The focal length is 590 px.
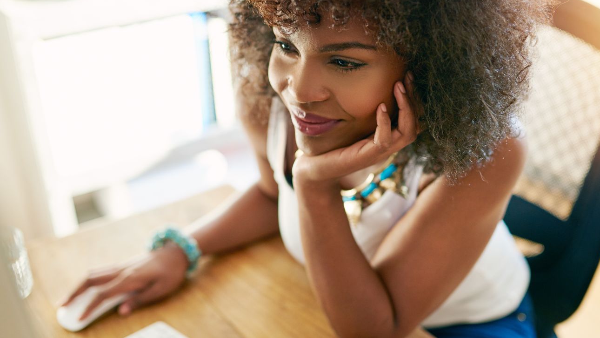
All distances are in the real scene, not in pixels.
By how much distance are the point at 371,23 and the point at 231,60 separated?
1.59ft

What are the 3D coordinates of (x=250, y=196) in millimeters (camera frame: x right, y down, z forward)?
(-102, 56, 1216)

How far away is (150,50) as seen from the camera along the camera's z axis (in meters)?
2.13

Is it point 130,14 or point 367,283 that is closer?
point 367,283

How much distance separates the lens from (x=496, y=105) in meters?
0.79

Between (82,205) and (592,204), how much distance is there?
2180mm

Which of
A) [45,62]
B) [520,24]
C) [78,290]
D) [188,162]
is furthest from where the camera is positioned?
[188,162]

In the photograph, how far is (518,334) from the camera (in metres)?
1.08

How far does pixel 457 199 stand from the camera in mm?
894

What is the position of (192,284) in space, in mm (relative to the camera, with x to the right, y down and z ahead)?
(-188, 202, 1036)

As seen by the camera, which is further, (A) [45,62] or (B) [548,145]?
(A) [45,62]

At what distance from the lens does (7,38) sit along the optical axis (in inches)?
72.6

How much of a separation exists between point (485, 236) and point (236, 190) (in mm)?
584

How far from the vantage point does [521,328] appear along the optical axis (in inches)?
43.1

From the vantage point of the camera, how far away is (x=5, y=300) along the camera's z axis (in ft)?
1.28

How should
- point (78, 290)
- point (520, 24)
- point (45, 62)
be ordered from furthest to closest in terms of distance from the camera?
point (45, 62) → point (78, 290) → point (520, 24)

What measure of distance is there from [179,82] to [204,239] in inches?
50.5

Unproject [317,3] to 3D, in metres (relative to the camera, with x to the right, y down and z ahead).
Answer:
(0.02, -0.20, 0.72)

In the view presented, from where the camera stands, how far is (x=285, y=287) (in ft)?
3.33

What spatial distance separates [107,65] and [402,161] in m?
1.44

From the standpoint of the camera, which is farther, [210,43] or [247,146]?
[247,146]

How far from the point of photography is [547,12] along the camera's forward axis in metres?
0.84

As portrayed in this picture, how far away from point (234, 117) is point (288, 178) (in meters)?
1.43
